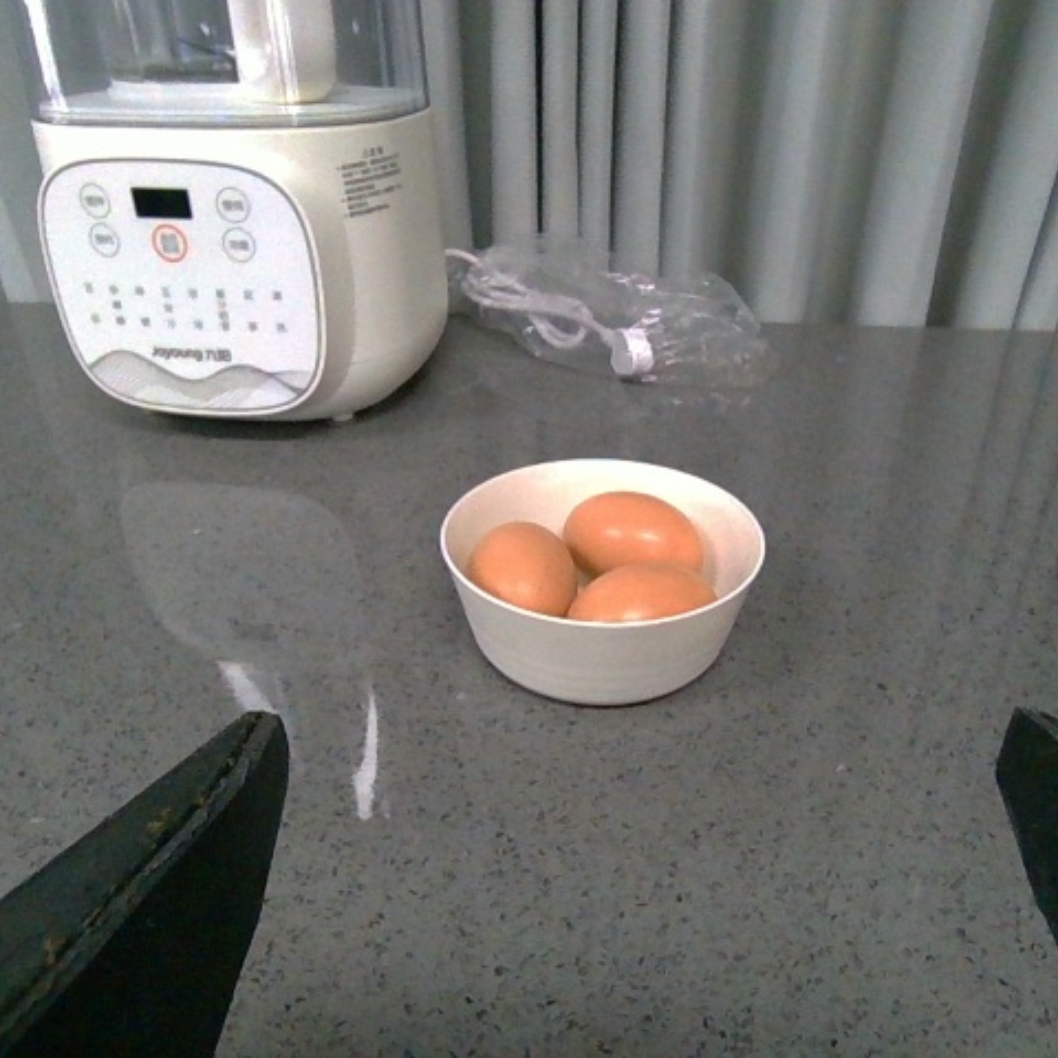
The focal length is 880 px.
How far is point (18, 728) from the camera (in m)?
0.300
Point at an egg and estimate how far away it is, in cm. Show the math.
Position in the image: (638, 589)
Opposite edges: (579, 596), (708, 586)
Apparent span = sqrt((708 - 579)^2 + (596 - 586)^2) = 129 px
Actual span: about 4.5 cm
Distance from the camera = focal length * actual span / apparent span = 880 * 4.5 / 129 = 30.7 cm
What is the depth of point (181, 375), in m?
0.472
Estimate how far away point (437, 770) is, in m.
0.285
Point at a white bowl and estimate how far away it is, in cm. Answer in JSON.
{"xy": [565, 660], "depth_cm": 29.1}
